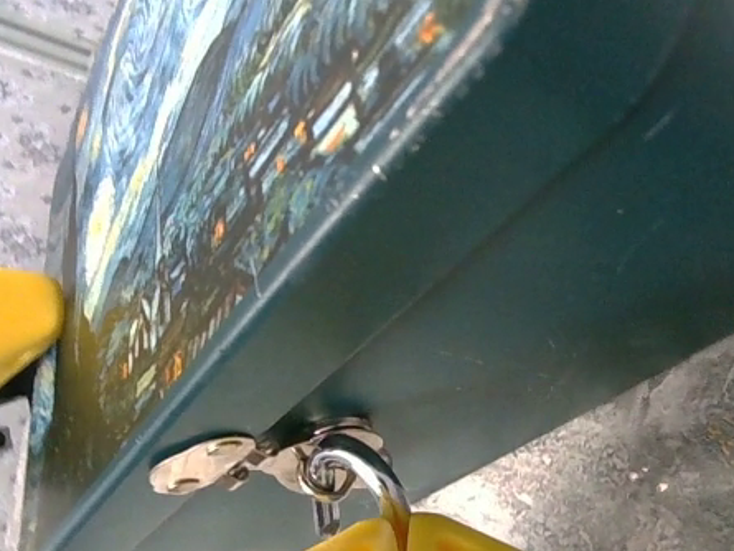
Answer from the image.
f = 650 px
> What is the distance between the camera and the padlock @ (360, 452)? Roughly is fine.
9 centimetres.
> Could you check if pixel (75, 472) is closer to the camera than 7 centimetres? (Y/N)
N.
> Tell me if the starry-night box @ (607, 159) is beyond 4 centimetres from the camera. (Y/N)
Y.
> How far back from the lens is pixel (137, 71)? Roughly is fine.
13 centimetres.
